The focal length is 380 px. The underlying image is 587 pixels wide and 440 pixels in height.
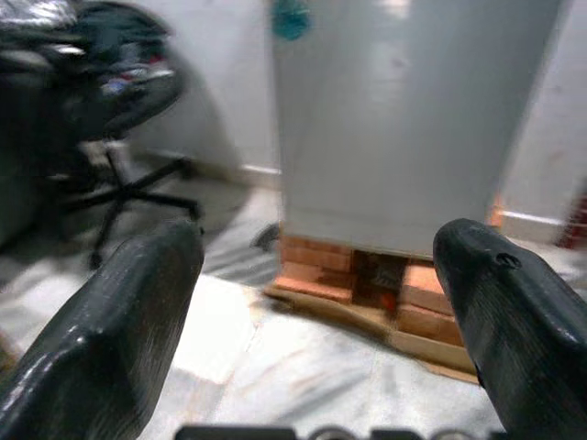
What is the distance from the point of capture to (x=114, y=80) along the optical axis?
39.48 inches

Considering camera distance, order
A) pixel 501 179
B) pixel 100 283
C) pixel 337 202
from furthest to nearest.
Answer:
pixel 337 202, pixel 501 179, pixel 100 283

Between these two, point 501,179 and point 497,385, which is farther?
point 501,179

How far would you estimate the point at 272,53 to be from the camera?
666 millimetres

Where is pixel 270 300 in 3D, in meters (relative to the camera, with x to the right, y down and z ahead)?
(-0.075, 0.222, 1.039)

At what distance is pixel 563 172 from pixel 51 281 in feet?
5.07

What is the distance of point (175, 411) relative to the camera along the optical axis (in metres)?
0.82

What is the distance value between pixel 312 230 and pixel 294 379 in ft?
1.15

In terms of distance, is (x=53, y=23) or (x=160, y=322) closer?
(x=160, y=322)

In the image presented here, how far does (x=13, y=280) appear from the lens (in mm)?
1145

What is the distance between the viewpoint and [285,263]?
41.55 inches

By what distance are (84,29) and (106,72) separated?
130 millimetres

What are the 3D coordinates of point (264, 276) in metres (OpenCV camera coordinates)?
(-0.096, 0.166, 1.112)

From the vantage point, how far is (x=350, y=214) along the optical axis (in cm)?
83.3

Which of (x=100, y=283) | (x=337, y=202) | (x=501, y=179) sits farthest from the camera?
(x=337, y=202)

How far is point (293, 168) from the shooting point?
816mm

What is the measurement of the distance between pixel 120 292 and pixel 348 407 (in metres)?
0.85

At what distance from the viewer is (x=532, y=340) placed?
6.3 centimetres

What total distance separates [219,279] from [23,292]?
595mm

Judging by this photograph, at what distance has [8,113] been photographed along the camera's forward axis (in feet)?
2.83

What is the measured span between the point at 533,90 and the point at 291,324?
2.407 feet

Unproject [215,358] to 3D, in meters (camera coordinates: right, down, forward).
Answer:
(-0.200, 0.341, 0.911)

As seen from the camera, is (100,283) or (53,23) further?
(53,23)
